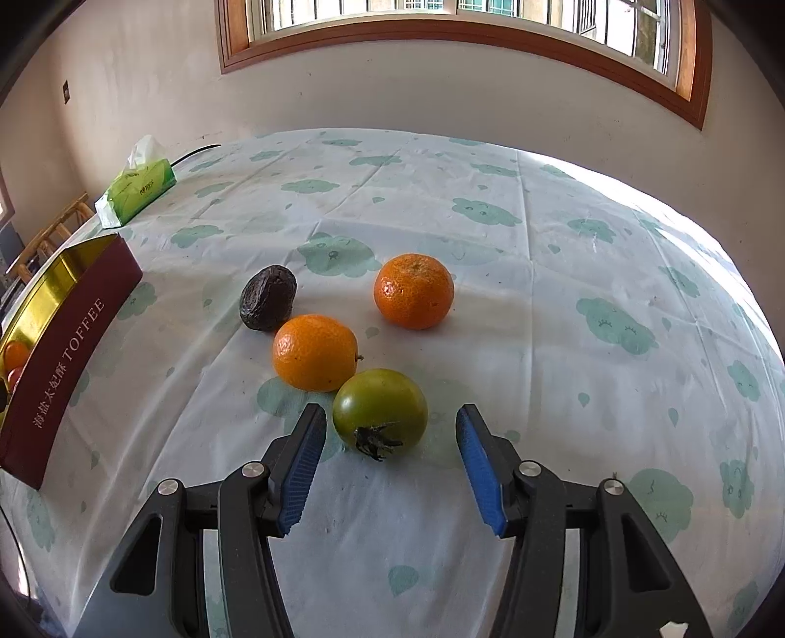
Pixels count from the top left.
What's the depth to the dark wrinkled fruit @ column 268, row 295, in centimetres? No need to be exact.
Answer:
Approx. 15 cm.
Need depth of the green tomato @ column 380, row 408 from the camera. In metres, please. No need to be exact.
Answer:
Approx. 0.10 m.
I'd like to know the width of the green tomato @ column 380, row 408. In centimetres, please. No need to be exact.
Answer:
Approx. 3 cm.
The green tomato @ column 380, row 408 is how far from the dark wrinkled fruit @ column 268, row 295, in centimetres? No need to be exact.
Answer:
Approx. 9 cm.
